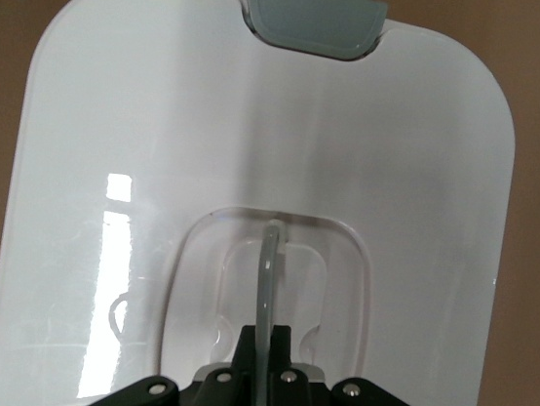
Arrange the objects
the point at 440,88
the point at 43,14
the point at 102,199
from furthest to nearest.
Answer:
the point at 43,14 → the point at 440,88 → the point at 102,199

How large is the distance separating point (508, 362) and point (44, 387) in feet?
1.26

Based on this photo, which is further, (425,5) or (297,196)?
(425,5)

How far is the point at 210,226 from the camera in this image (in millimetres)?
184

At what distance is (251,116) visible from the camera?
0.19 metres

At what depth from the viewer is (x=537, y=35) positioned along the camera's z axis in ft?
1.09

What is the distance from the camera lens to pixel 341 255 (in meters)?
0.19

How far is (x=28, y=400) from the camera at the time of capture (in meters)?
0.16

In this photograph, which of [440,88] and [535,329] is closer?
[440,88]

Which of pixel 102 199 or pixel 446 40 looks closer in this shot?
pixel 102 199

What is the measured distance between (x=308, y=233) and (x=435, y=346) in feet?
0.30

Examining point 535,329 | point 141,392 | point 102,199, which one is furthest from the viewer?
point 535,329

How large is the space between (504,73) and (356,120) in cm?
23.1

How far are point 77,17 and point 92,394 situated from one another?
0.17 metres

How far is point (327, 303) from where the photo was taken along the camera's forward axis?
19.2 centimetres

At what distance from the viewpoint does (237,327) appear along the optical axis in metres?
0.18

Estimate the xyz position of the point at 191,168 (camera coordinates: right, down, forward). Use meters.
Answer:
(-0.037, -0.016, 0.183)

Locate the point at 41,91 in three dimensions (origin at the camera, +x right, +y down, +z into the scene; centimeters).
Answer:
(-9.7, -4.8, 16.5)

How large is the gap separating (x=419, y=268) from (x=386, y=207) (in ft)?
0.12

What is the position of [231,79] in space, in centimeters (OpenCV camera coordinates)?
(-1.8, -6.0, 18.4)

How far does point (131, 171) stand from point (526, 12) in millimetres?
370

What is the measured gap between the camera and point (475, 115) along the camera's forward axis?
195mm

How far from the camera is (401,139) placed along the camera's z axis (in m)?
0.20
